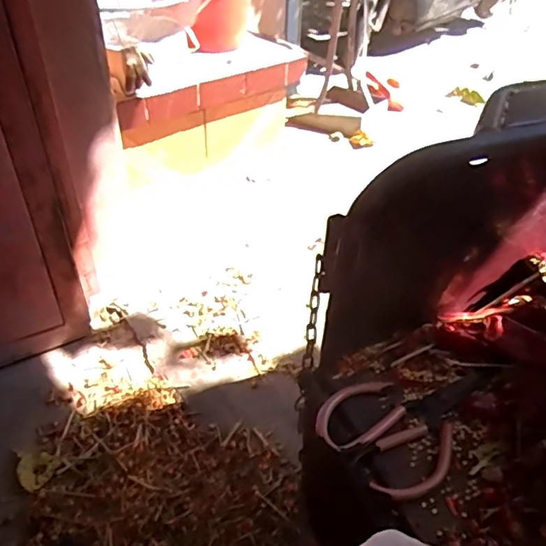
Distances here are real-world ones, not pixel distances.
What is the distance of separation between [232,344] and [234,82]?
785 mm

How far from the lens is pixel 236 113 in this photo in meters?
1.56

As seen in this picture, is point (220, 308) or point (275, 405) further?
point (220, 308)

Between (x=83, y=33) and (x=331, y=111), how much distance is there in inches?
43.68

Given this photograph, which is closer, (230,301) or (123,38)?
(230,301)

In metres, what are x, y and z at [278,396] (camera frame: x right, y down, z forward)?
(0.011, 0.235, 1.021)

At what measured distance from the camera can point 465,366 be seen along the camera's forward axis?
518mm

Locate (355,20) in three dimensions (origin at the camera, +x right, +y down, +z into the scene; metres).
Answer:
(0.291, -0.888, 1.891)

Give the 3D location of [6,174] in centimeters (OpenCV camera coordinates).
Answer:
(-42.2, -15.6, 85.2)

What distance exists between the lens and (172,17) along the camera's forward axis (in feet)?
4.58

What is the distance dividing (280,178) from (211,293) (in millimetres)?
560

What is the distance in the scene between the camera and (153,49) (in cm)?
126.7

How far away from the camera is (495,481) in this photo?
43.1 cm

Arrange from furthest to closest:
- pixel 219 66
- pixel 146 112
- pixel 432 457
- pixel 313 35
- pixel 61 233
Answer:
pixel 313 35, pixel 219 66, pixel 146 112, pixel 61 233, pixel 432 457

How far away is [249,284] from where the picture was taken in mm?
1233

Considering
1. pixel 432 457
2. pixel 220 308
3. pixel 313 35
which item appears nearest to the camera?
pixel 432 457

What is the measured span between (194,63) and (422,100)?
1.05 m

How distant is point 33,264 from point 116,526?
0.45 metres

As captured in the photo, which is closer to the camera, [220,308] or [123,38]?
[220,308]

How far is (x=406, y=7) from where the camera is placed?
2.30 meters

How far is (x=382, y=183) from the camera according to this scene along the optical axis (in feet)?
1.34

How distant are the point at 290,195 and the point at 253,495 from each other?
0.95 meters

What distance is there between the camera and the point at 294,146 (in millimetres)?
1693
